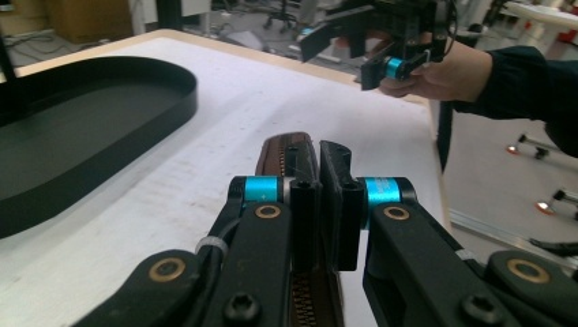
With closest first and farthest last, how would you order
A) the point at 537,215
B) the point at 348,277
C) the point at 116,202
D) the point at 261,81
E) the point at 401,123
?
the point at 348,277 < the point at 116,202 < the point at 401,123 < the point at 261,81 < the point at 537,215

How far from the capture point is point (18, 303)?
163 mm

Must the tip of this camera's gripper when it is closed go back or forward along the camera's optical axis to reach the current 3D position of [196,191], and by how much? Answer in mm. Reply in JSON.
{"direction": "forward", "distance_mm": 141}

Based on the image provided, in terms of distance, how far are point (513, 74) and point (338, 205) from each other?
32.6 centimetres

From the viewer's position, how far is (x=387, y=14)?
275 millimetres

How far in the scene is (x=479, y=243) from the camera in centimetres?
114.3

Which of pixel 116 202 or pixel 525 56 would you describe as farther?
pixel 525 56

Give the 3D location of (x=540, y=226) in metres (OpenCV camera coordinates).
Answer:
(1.093, 0.276, 1.276)

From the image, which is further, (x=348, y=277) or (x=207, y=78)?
(x=207, y=78)

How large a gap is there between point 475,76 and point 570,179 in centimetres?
192.4

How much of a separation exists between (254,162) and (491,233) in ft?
4.18

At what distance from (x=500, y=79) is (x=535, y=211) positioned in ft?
4.68

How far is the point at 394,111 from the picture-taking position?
445 millimetres

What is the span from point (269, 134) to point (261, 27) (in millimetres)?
3265

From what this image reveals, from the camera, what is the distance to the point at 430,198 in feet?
0.96

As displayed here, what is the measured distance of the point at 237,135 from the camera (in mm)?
329

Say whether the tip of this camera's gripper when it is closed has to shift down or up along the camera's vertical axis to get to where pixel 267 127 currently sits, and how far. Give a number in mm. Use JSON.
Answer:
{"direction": "up", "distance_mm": 45}

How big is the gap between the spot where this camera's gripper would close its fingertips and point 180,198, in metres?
0.17

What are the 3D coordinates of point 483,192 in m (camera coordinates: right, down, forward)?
(0.936, 0.141, 1.418)

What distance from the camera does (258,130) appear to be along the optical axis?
1.134ft

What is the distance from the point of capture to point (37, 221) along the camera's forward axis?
0.20 meters

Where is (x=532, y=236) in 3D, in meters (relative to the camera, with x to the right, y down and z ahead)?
(1.011, 0.304, 1.220)

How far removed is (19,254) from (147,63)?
0.28 meters

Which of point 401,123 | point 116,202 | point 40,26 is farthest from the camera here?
point 40,26

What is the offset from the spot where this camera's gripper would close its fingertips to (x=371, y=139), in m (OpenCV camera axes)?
(0.092, -0.032, 0.256)

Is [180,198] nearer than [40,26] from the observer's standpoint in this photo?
Yes

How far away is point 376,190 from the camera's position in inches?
3.31
